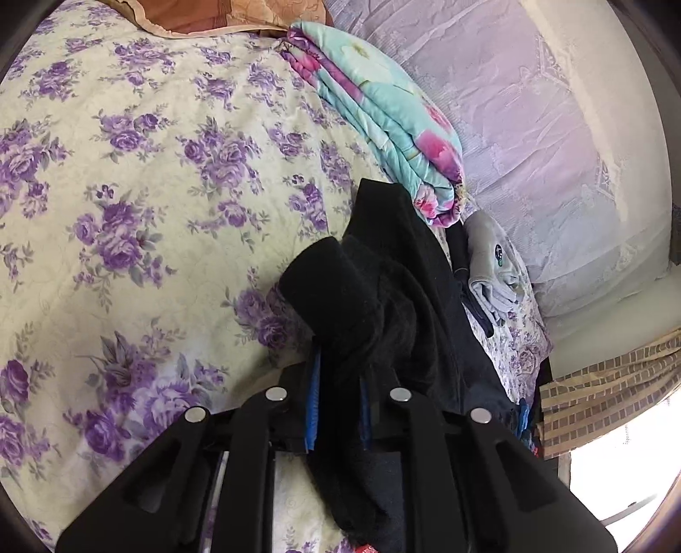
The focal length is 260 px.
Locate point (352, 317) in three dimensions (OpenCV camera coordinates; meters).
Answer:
(0.007, 0.017, 0.119)

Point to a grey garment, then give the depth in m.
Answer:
(490,264), 0.457 m

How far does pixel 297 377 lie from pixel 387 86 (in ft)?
1.51

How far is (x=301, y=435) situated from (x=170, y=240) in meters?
0.11

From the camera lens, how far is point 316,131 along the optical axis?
0.892ft

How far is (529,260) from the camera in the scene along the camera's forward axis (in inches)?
30.69

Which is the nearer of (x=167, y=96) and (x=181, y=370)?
(x=181, y=370)

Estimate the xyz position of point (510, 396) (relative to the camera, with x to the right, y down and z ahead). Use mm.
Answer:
(575, 386, 661)

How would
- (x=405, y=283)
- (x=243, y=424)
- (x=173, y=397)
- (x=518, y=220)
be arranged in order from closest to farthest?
(x=243, y=424) < (x=173, y=397) < (x=405, y=283) < (x=518, y=220)

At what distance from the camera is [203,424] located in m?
0.06

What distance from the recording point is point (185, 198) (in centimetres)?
12.9

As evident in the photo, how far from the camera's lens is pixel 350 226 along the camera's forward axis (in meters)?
0.24

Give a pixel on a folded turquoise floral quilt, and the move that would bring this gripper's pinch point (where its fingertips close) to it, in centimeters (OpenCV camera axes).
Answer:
(383, 115), offset (7.4, -29.5, 22.0)

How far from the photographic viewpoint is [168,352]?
3.75 inches

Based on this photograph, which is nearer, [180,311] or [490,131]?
[180,311]

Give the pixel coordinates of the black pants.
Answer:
(383, 272)

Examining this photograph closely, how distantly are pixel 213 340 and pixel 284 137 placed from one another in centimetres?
20.3

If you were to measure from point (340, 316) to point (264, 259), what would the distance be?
0.07 m

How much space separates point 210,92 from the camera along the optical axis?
16.6 cm

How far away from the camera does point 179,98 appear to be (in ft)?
0.46
